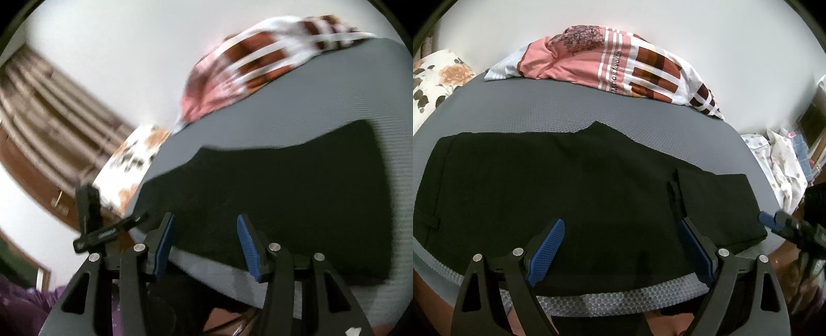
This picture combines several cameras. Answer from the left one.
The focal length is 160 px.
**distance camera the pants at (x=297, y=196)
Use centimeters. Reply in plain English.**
The range from the camera to the pants at (x=297, y=196) is 16.3 cm.

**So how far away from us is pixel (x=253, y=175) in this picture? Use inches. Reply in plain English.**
Pixel (x=253, y=175) has a depth from the camera of 9.3 in.

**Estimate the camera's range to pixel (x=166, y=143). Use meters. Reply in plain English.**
In this image, the depth of pixel (x=166, y=143) is roughly 0.847 m.

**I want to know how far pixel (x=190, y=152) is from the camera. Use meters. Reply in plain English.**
Measured from the camera, pixel (x=190, y=152) is 0.503 m away.

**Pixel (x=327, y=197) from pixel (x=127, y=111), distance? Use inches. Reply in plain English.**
The distance separating pixel (x=327, y=197) and pixel (x=127, y=111) is roughly 50.5 in.

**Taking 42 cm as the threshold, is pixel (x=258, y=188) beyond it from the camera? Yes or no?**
No

